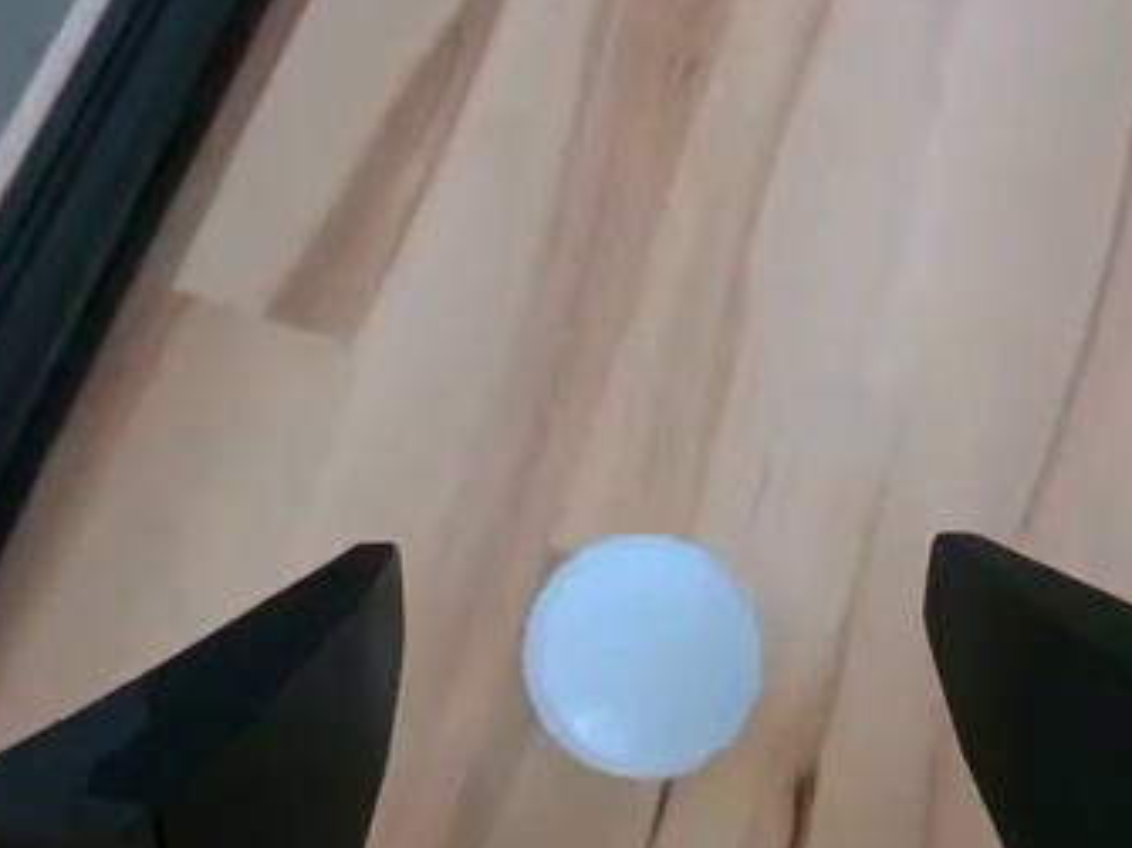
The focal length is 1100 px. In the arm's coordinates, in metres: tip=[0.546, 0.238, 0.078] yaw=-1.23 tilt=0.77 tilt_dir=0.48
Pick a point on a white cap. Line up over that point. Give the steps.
White cap: at (643, 653)
Spot straight below the gripper: (663, 605)
Gap right in the picture ~ -0.002 m
Gap up in the picture ~ -0.005 m
Picture right, in the arm's axes = (cos(yaw), sin(yaw)) = (cos(-1.23), sin(-1.23)) = (0.334, -0.942)
Picture up, in the arm's axes = (-sin(yaw), cos(yaw)) = (0.942, 0.334)
Move = gap right * picture right + gap up * picture up = -0.002 * (0.334, -0.942) + (-0.005) * (0.942, 0.334) = (-0.005, 0.000) m
New position = tip + move = (0.546, 0.238) + (-0.005, 0.000) = (0.541, 0.238) m
Length of the move = sqrt((-0.005)**2 + 0.000**2) = 0.005 m
Lined up before moving (within 0.02 m)? 0.005 < 0.02, so yes
